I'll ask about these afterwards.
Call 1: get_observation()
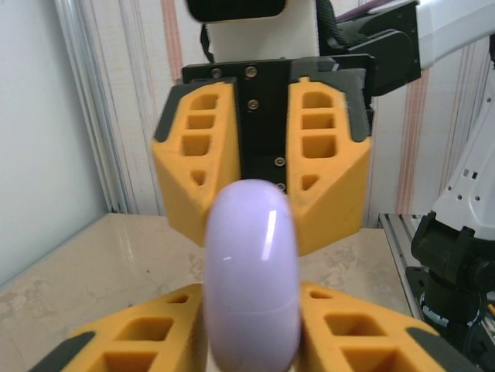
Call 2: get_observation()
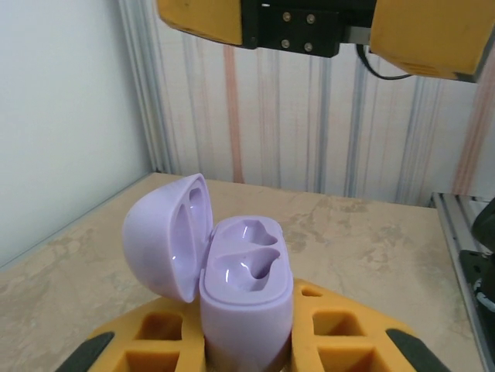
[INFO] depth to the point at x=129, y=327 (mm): 63
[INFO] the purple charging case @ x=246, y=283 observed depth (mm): 70
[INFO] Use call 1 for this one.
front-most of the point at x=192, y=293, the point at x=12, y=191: point at x=192, y=293
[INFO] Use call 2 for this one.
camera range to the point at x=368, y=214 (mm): 605
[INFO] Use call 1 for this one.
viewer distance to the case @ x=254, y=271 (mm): 59
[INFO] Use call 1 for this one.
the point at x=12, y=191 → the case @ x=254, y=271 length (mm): 797
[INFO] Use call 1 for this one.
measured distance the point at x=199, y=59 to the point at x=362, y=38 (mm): 561
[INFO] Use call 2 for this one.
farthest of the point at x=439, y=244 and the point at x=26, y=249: point at x=26, y=249
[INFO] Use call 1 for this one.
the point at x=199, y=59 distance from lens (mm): 698
